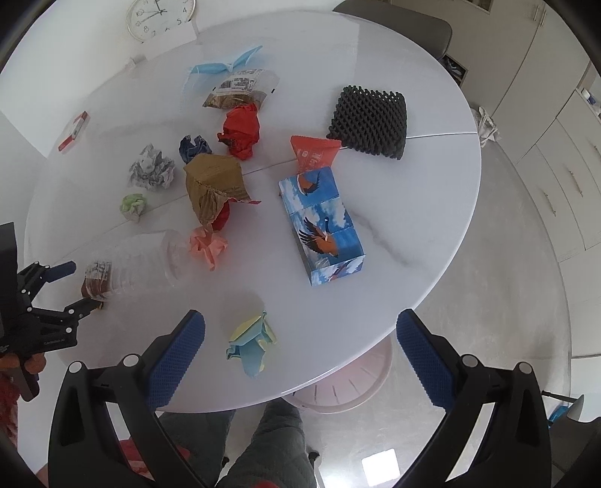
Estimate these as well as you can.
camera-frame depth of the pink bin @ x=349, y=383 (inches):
17.7
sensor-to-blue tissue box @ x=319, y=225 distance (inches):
7.9
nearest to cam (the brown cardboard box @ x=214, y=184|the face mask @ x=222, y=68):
brown cardboard box
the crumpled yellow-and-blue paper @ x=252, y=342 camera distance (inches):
7.0
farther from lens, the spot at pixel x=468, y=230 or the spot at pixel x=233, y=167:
spot at pixel x=468, y=230
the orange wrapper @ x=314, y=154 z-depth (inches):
9.0
